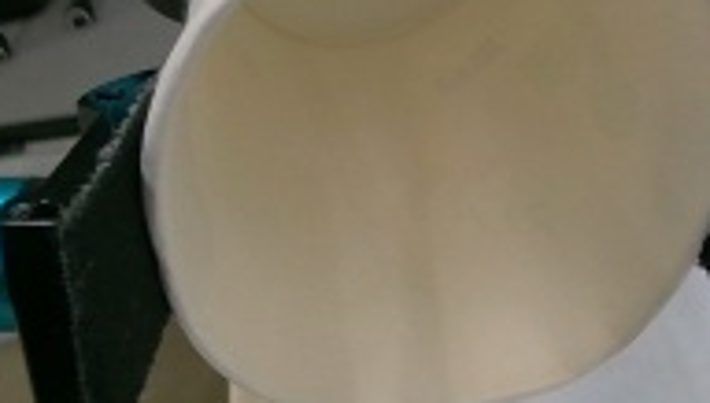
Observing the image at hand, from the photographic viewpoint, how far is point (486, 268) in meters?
0.12

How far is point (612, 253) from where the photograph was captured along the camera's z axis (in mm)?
106

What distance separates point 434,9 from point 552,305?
0.215 ft

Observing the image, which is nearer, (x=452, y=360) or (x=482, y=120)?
(x=452, y=360)

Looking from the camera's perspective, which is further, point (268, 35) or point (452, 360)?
point (268, 35)

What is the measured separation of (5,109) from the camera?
185.7 centimetres

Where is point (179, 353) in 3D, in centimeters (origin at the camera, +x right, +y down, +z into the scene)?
(-8.3, 7.2, 38.8)

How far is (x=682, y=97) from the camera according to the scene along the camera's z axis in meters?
0.10

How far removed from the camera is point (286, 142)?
13.3 cm

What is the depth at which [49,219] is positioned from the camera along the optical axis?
0.07 m

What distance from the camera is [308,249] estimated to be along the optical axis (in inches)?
4.55

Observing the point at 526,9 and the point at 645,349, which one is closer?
the point at 526,9

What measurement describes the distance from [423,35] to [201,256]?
7.4cm

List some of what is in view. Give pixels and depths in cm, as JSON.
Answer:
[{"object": "cup", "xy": [427, 112], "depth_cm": 14.4}]

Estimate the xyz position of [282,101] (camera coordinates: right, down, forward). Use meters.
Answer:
(-0.012, -0.018, 0.140)

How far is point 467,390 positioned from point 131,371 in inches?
1.70

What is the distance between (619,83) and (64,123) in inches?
69.26

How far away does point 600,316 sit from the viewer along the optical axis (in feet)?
0.34
